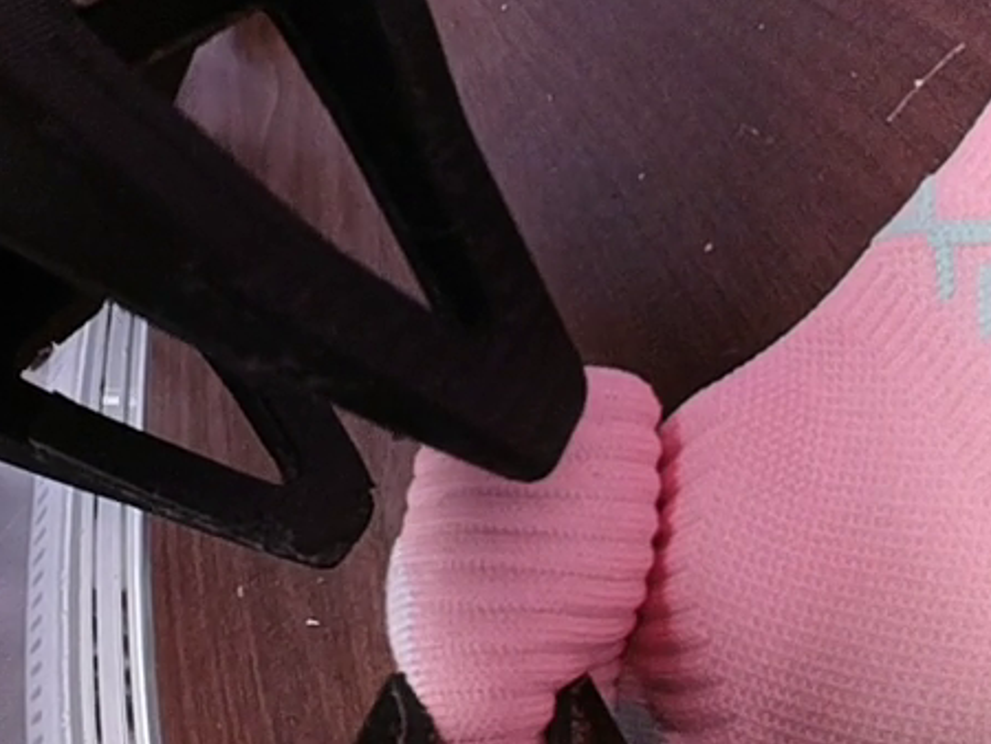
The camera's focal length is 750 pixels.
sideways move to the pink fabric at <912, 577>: Right 4.6 cm
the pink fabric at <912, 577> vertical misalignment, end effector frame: Up 3.1 cm
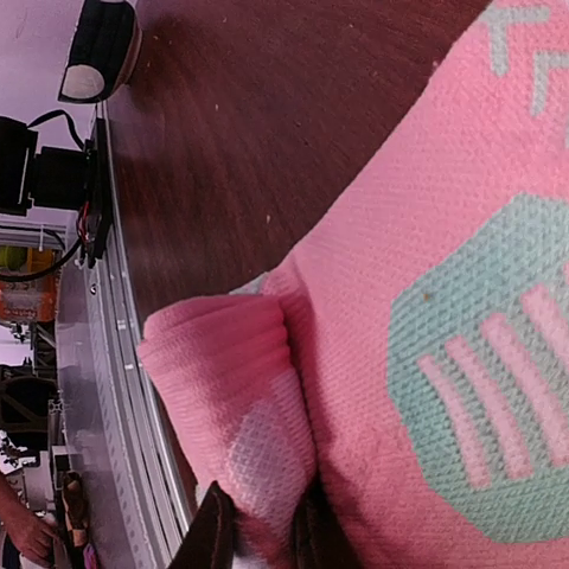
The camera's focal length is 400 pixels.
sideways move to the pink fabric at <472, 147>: Right 3.2 cm
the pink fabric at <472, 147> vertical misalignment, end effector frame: Up 8.4 cm
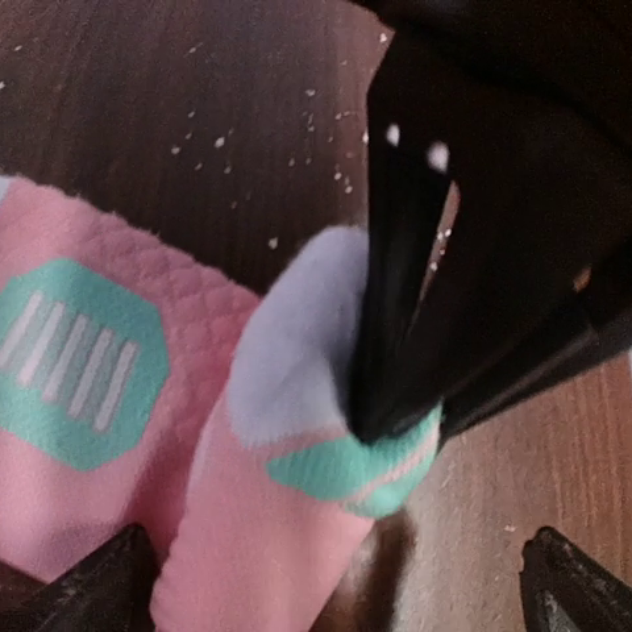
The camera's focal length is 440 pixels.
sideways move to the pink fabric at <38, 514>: Left 7.2 cm
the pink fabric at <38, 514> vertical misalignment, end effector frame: Up 1.2 cm
